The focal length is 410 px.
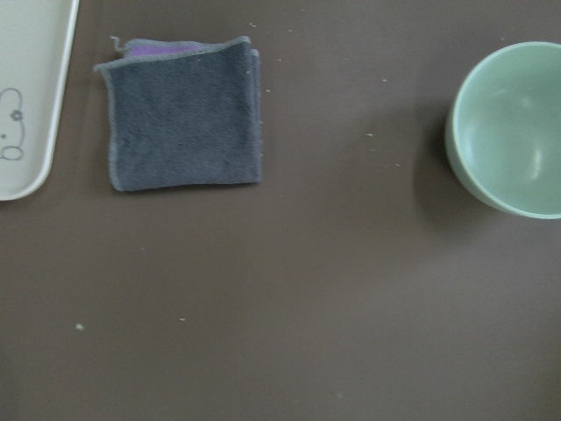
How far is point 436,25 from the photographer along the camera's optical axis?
36.5 cm

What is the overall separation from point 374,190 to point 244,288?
13.8 centimetres

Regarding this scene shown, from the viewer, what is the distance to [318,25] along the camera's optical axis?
36.4 centimetres

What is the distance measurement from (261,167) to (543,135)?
9.43 inches

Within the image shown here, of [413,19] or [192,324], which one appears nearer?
[192,324]

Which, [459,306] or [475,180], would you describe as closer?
[475,180]

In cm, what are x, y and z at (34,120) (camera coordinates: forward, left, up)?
(34.7, 21.2, 7.6)

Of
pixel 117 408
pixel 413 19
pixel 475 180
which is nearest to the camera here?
pixel 475 180

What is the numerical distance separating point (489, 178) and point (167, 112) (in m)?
0.277

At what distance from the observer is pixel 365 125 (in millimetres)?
354

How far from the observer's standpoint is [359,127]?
1.160 ft

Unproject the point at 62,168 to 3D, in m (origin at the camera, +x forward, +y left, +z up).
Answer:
(0.345, 0.186, 0.034)

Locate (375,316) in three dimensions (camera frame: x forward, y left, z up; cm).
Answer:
(33.4, -7.7, -8.8)

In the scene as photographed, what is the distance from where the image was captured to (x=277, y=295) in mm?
336

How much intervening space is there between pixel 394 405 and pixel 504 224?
17.6cm

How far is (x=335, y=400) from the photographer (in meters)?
0.325

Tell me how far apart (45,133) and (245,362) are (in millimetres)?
257

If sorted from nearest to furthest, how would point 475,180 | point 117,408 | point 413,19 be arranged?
point 475,180, point 117,408, point 413,19

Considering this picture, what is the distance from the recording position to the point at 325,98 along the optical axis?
1.169 feet

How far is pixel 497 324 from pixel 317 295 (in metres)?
0.151

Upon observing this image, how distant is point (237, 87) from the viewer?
342mm

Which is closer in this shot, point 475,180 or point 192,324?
point 475,180

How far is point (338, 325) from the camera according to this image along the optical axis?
0.333 metres
